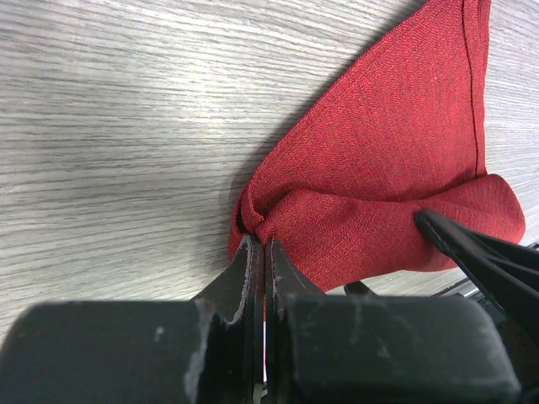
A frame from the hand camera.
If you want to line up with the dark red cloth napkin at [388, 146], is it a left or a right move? Pretty sure it's right.
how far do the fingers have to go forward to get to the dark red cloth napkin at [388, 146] 6.6 centimetres forward.
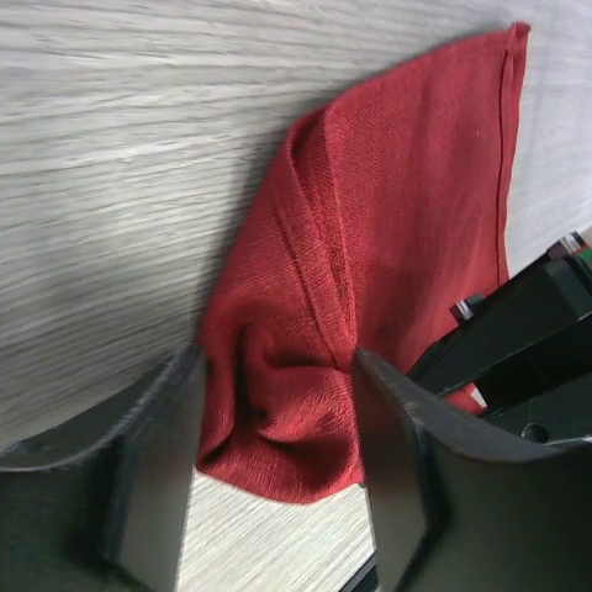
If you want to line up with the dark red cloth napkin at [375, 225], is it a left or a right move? Pretty sure it's right.
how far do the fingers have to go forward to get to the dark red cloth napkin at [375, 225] 7.2 centimetres forward.
